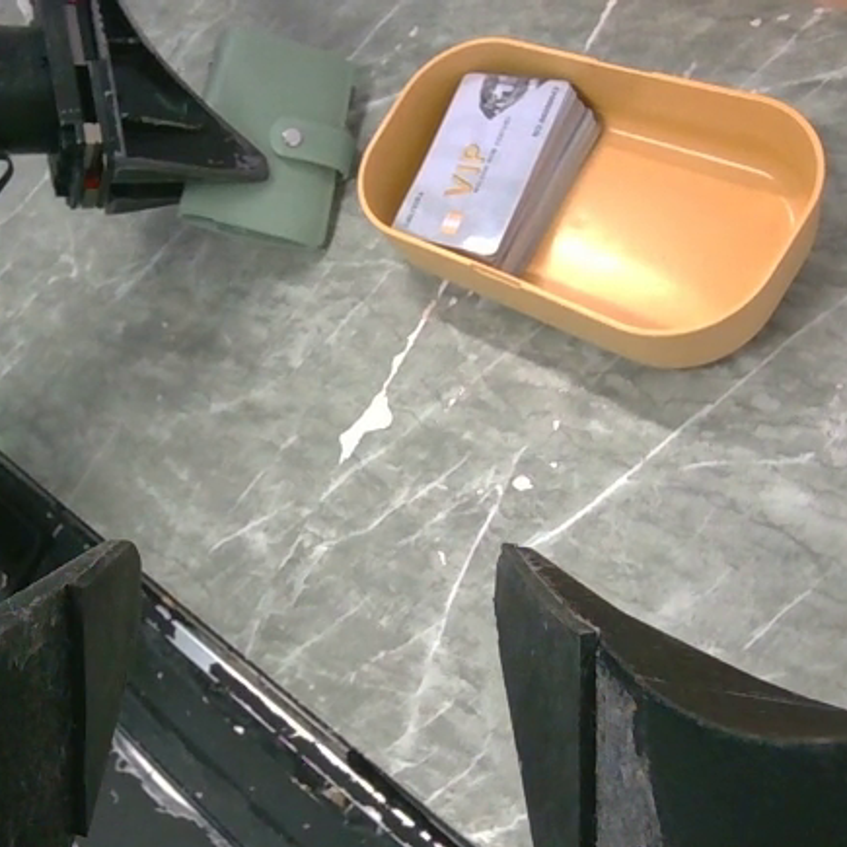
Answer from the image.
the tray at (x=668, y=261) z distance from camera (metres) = 0.350
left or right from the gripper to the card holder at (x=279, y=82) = left
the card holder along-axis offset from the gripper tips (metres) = 0.357
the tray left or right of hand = right
